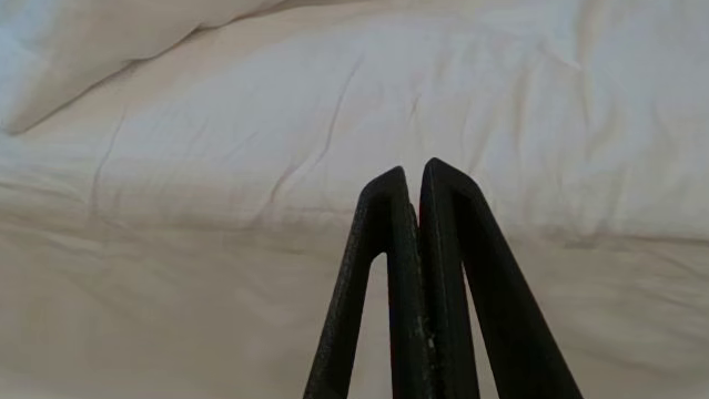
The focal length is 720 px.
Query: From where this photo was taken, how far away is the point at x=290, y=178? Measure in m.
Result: 0.414
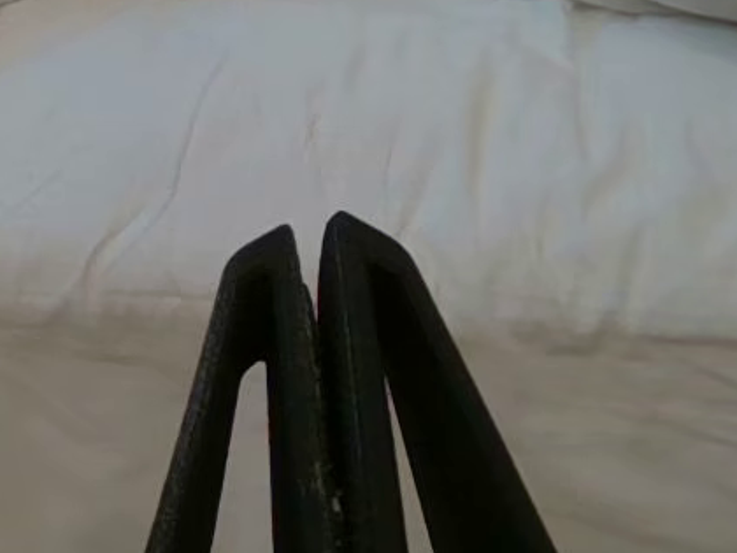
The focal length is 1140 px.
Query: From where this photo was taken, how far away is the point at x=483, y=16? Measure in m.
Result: 0.497
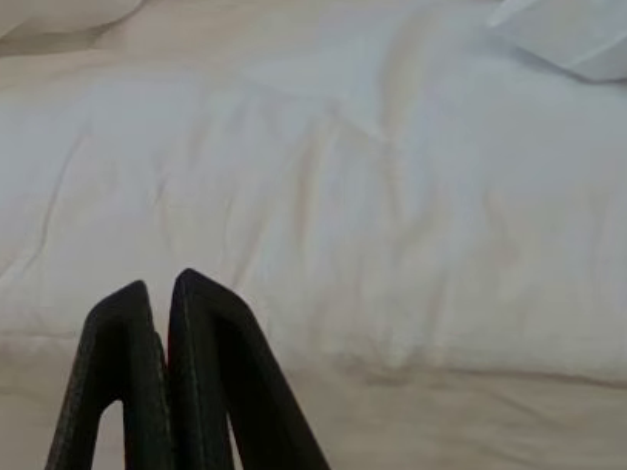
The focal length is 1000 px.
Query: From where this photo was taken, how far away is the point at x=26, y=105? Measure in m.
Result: 0.470
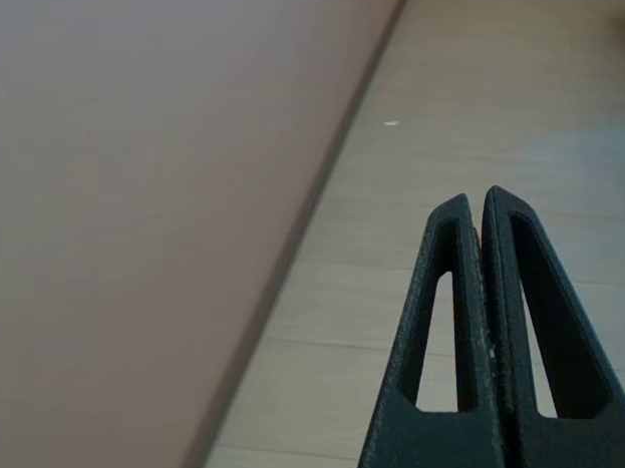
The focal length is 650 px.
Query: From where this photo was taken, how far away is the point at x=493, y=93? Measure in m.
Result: 1.698
